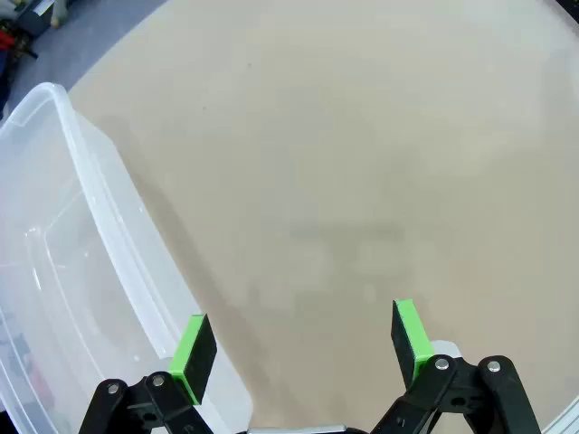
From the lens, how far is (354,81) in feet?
0.85

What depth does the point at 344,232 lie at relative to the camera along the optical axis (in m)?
0.25

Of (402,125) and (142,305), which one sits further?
(402,125)

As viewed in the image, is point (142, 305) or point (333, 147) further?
point (333, 147)

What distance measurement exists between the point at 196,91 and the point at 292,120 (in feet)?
0.33

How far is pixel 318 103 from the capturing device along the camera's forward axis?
26.3cm

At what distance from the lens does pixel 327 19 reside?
0.27m

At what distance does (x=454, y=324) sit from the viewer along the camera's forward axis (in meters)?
0.22

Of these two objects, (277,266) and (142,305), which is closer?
(142,305)

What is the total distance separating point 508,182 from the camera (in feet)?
0.75

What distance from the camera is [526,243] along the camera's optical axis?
0.723 feet

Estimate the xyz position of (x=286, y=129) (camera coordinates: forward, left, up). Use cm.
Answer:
(26.5, 0.2, 7.6)

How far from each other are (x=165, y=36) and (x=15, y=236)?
11.42 inches

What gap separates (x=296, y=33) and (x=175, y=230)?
0.21 meters

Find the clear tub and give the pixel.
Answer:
(82, 272)

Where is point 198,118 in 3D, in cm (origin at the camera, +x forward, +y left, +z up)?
(28.0, 8.2, 9.3)

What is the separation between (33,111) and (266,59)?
215 millimetres

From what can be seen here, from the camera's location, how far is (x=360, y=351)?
23.4cm
